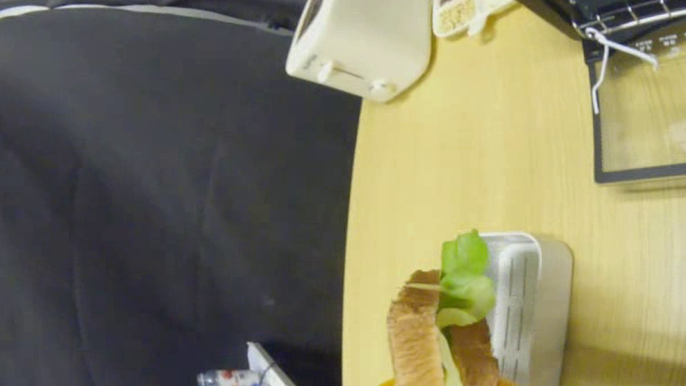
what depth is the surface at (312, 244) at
Roughly 99.5 centimetres
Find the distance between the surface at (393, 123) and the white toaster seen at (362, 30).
Roughly 16.1 centimetres
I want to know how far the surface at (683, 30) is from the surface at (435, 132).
Roughly 29.3 centimetres
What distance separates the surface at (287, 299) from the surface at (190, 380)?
Roughly 39.8 centimetres
